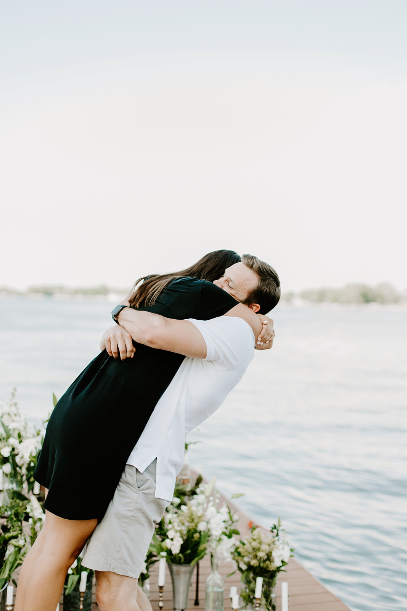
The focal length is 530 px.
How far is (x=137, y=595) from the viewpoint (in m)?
1.80

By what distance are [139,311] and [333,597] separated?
251cm

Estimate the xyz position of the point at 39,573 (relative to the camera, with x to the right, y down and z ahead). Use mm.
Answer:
(-489, 799, 1595)

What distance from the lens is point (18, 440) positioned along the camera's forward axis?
318cm

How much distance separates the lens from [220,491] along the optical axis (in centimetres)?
678

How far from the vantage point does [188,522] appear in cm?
263

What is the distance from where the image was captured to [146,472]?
162 centimetres

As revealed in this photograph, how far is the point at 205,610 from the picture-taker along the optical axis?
2.54 metres

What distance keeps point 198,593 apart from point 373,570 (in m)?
2.80

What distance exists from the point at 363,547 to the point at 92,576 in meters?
3.98

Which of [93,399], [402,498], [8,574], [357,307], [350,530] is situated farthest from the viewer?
[357,307]

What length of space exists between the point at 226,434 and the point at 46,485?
971 centimetres

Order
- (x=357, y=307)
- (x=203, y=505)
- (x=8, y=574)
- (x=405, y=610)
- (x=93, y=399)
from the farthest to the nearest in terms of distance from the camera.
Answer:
(x=357, y=307) > (x=405, y=610) > (x=203, y=505) > (x=8, y=574) > (x=93, y=399)

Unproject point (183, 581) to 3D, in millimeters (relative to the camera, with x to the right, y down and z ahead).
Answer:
(-100, 1365, 2641)

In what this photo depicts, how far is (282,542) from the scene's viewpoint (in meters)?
2.63

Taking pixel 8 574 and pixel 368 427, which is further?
pixel 368 427

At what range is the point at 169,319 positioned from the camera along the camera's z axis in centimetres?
161

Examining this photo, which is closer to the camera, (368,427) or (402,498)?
(402,498)

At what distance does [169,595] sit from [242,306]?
215cm

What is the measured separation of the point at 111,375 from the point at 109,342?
0.10 m

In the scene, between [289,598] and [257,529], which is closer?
[257,529]

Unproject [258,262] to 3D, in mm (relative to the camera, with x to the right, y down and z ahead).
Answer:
(200, -157, 1933)

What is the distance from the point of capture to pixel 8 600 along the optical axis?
2133 mm
